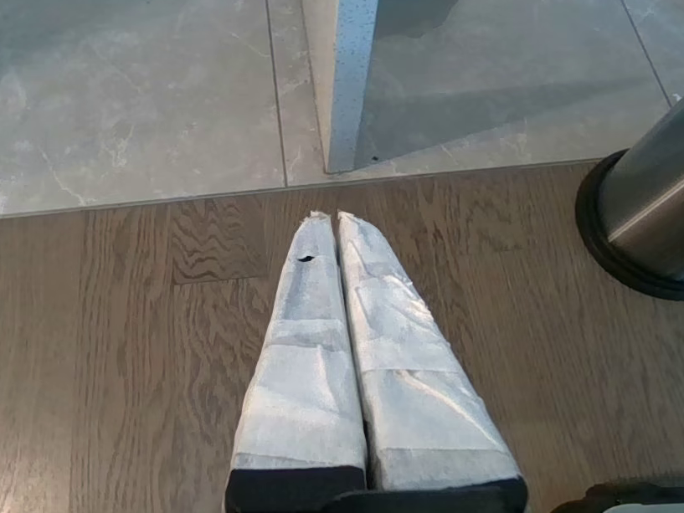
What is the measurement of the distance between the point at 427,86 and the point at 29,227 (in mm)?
652

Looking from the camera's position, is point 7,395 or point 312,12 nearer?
point 7,395

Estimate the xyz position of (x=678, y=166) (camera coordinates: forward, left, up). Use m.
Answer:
(0.631, -0.363, 0.097)

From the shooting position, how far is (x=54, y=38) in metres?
0.90

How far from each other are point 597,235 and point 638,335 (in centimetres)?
14.1

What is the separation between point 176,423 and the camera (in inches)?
25.96

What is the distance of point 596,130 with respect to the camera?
34.79 inches

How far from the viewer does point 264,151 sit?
0.83 m

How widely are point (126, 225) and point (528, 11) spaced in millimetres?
768

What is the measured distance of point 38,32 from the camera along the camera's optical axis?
0.90 m

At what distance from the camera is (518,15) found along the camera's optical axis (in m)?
0.97

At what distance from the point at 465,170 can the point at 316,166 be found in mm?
224

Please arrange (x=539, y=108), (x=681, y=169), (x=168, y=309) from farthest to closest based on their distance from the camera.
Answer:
1. (x=539, y=108)
2. (x=168, y=309)
3. (x=681, y=169)

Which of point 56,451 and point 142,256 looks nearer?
point 56,451

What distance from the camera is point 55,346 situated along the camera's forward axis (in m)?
0.68

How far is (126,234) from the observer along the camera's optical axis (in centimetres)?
75.7

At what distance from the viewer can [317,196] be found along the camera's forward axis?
80.5 centimetres

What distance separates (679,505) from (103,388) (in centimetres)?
61.1

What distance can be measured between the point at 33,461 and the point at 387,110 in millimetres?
704

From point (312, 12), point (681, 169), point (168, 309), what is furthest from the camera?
point (312, 12)

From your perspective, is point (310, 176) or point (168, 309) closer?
point (168, 309)

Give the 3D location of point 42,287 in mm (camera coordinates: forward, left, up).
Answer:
(714, 416, -43)

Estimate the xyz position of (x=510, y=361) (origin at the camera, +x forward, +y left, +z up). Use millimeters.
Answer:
(729, -214, -136)
